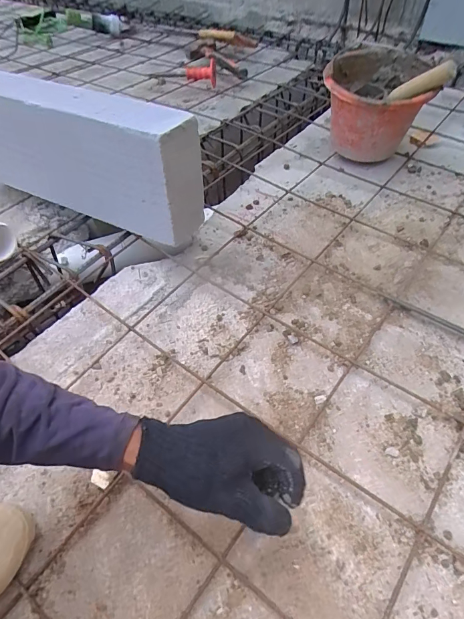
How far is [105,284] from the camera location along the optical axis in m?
0.725

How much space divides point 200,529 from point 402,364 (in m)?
0.364

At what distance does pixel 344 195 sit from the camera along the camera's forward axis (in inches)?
34.65

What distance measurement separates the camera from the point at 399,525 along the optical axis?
434 mm

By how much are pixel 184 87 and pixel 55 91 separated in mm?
761

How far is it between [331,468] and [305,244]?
0.431 m

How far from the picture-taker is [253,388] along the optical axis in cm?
55.5

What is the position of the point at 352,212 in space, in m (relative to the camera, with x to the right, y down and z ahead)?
(0.261, -0.210, 0.825)

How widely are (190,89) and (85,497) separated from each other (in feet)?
4.542

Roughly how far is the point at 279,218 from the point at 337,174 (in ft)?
0.792

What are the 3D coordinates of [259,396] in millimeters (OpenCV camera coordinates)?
(39, 125, 545)

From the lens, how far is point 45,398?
0.988ft

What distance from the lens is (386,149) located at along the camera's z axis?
3.092 feet

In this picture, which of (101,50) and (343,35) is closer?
(343,35)

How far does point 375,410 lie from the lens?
0.526 meters

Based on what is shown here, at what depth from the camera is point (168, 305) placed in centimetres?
67.6

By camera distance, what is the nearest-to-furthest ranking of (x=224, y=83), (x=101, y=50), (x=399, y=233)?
(x=399, y=233), (x=224, y=83), (x=101, y=50)

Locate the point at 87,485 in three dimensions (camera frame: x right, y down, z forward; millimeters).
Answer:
(-184, 224, 484)

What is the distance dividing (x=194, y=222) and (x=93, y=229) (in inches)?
11.69

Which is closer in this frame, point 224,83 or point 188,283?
point 188,283

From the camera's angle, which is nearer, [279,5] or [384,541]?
[384,541]

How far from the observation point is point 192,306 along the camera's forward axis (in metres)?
0.671

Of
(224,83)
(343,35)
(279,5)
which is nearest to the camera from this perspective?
(224,83)
